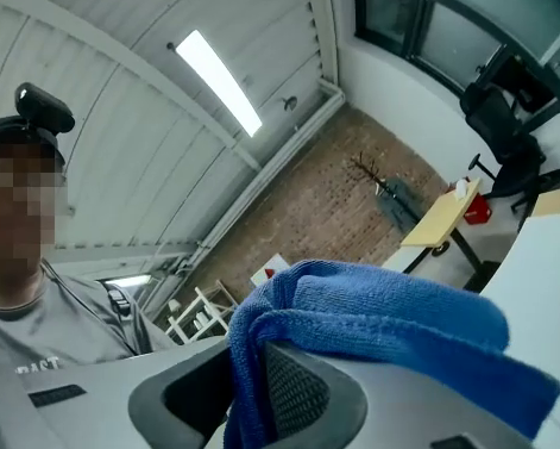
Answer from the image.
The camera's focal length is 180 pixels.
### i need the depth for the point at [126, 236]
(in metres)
1.85m.

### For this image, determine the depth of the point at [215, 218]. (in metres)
3.33m.

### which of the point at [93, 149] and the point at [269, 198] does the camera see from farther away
The point at [269, 198].

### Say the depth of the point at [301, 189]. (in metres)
3.02m.

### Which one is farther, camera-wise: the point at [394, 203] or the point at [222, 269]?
The point at [222, 269].

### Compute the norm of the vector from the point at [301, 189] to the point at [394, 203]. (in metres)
1.41m.

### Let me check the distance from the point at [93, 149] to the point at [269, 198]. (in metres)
2.55m.

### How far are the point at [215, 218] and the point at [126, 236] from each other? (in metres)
1.68m.

